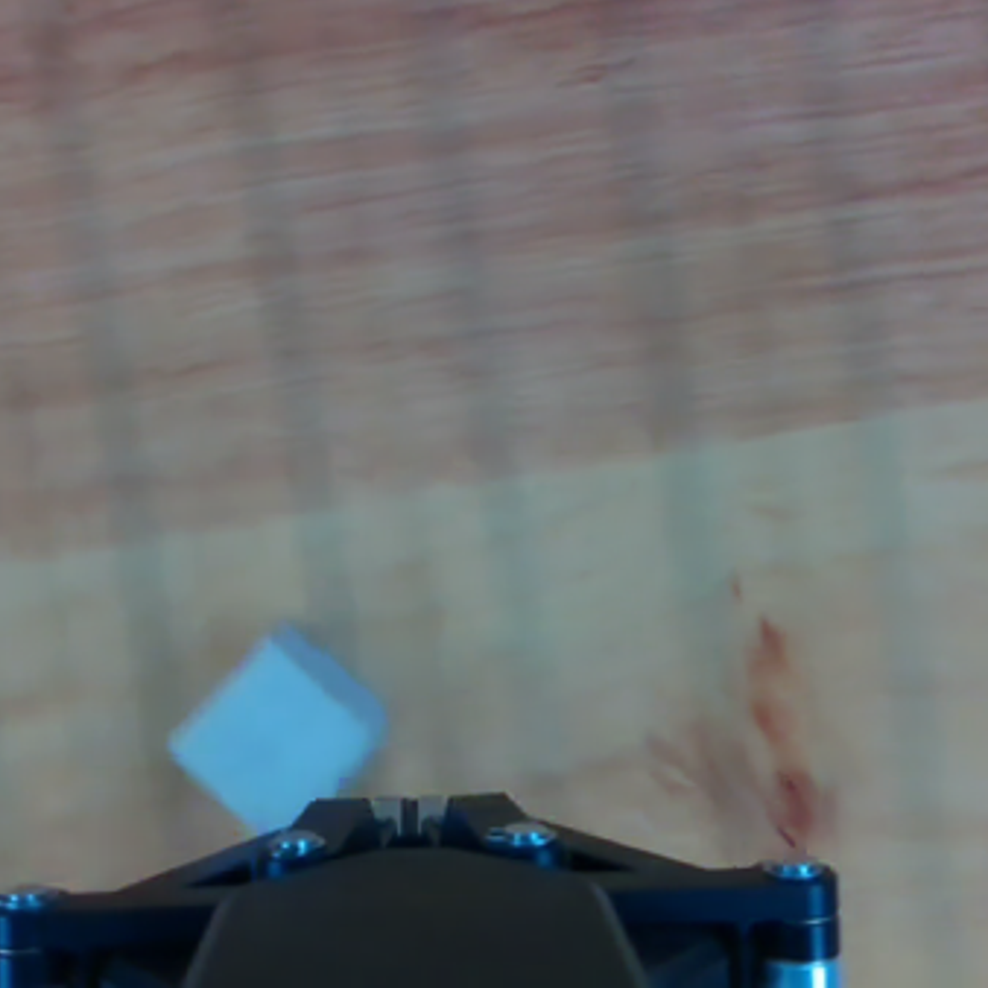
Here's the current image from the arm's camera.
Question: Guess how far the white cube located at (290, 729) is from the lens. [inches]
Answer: 10.5

